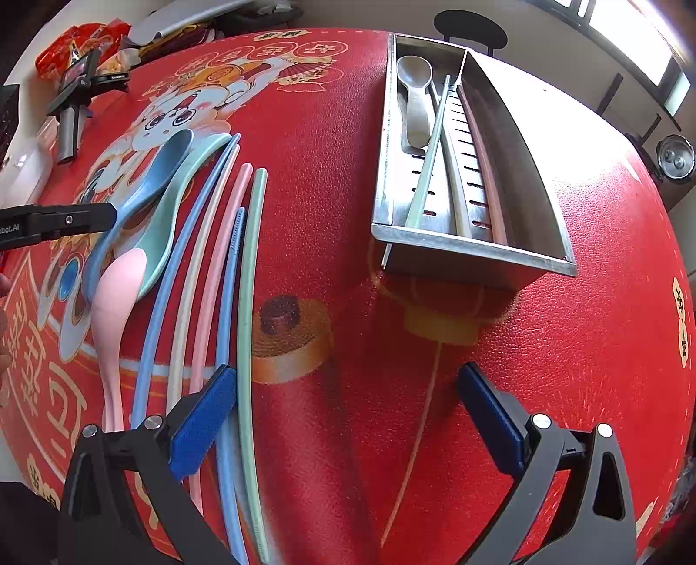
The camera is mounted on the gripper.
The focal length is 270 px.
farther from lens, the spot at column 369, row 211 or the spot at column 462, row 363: spot at column 369, row 211
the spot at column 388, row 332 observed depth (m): 0.122
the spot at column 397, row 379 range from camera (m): 0.114
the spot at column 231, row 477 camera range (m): 0.095
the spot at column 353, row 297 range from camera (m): 0.128
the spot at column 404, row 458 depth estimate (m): 0.101
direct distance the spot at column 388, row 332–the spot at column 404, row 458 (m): 0.061
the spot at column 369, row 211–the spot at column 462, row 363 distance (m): 0.094
